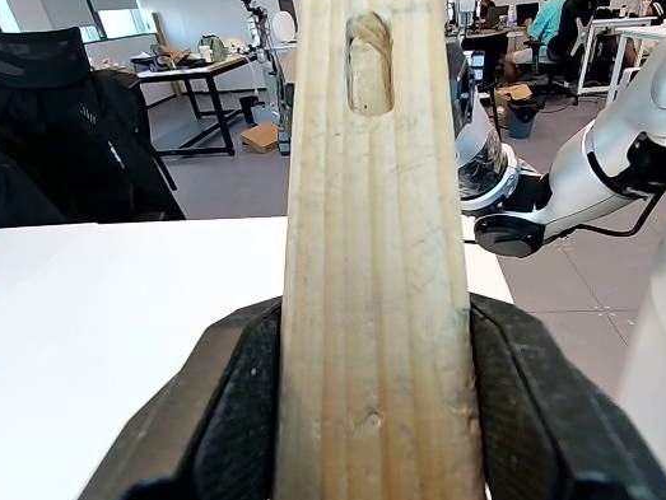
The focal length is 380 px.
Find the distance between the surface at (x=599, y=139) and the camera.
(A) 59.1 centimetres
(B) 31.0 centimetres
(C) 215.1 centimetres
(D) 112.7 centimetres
(B)
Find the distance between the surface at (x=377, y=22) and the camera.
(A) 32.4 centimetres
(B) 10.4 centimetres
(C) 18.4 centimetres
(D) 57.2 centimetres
(B)
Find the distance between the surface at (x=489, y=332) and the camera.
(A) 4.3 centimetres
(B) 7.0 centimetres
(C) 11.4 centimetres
(B)
